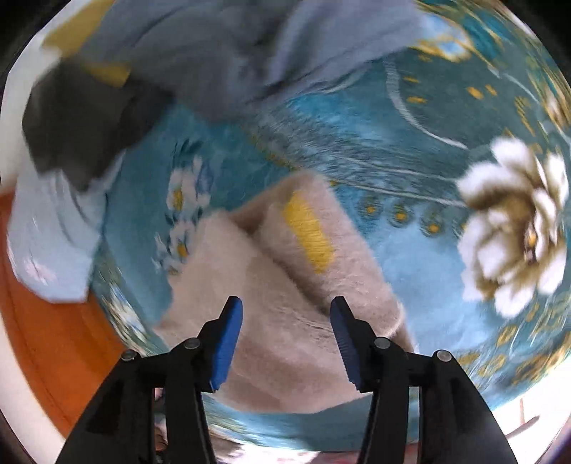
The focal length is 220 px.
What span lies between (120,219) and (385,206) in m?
0.478

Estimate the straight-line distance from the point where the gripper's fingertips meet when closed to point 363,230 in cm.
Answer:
8.8

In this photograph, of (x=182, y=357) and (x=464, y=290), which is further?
(x=464, y=290)

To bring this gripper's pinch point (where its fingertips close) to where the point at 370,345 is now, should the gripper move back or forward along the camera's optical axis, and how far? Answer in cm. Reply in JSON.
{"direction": "back", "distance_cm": 5.5}

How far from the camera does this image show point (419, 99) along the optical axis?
114 mm

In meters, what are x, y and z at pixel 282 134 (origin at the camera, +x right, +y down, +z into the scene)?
(-0.002, -0.096, 0.173)

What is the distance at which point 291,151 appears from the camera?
0.175 meters

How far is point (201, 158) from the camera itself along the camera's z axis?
22.1cm

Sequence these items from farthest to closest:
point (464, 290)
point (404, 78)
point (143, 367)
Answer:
1. point (464, 290)
2. point (404, 78)
3. point (143, 367)

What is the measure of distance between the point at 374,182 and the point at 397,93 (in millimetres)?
76

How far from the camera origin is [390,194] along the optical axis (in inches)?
5.89

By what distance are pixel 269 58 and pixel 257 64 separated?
0.015m

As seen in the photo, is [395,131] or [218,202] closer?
[395,131]

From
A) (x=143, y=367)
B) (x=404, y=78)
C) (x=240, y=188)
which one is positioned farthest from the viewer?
(x=240, y=188)

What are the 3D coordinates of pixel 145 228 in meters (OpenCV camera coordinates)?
(-0.241, -0.029, 0.322)

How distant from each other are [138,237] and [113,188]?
0.141 metres

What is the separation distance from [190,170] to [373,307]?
0.240m

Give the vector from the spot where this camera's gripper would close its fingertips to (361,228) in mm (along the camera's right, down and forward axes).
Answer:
(60, -49, 39)

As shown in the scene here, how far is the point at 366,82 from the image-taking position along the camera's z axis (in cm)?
12.7

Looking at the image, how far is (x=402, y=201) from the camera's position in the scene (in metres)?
0.147

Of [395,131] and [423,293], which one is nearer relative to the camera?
[395,131]

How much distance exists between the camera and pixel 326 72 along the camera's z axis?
0.114 m

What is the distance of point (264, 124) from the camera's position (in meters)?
0.177

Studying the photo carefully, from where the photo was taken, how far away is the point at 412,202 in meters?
0.143

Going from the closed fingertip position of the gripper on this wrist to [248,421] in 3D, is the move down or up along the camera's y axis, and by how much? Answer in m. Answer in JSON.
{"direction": "down", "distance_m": 0.377}

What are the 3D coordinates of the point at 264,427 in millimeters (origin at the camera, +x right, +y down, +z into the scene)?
(-47, 408, 365)

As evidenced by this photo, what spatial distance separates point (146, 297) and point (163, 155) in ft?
1.031
